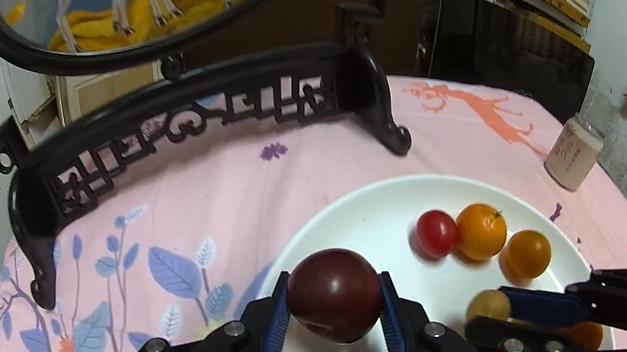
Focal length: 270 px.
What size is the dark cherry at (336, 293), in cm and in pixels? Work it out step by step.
Real size: about 3.6 cm
Edge pixels: (308, 328), (365, 259)
Size in the image = sqrt((365 - 308)^2 + (328 - 259)^2) = 89 px
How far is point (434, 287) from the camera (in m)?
0.166
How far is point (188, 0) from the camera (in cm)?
12.8
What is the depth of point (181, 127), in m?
0.199
